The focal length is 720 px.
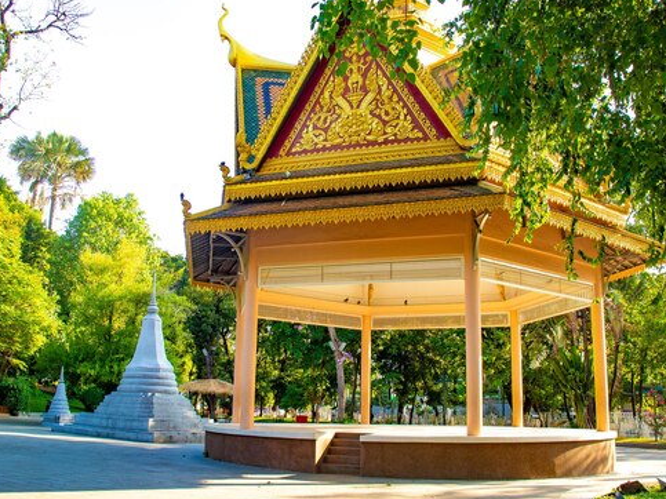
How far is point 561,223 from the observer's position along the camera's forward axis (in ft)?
40.0

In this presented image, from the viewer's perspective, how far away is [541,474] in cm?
1201

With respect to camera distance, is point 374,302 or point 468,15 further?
point 374,302

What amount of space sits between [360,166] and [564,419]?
2807 cm

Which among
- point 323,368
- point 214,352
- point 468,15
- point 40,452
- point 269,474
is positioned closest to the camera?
point 468,15

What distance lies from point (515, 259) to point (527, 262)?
1.19 ft

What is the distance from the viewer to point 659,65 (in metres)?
6.05

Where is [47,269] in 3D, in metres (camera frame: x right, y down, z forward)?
(-19.72, 1.38, 49.54)

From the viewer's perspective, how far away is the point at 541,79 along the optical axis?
6595mm

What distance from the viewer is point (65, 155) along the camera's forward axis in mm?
63914

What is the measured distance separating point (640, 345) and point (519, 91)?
92.8 ft

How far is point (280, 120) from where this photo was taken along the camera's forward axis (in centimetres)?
1379

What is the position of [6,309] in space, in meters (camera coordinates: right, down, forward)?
(-14.64, 2.69, 32.07)

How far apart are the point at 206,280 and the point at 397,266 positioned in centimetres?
600

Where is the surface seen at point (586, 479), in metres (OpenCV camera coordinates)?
(4.18, 3.78, 12.04)

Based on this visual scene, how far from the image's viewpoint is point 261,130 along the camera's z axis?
14.0m

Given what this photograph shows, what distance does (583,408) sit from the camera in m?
28.2

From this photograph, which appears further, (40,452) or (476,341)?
(40,452)

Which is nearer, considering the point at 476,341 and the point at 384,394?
the point at 476,341

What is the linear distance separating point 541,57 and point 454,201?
456 centimetres

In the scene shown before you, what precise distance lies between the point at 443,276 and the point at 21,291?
86.5 feet

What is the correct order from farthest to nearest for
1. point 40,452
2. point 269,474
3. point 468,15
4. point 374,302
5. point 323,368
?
1. point 323,368
2. point 374,302
3. point 40,452
4. point 269,474
5. point 468,15

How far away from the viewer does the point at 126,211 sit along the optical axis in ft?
173
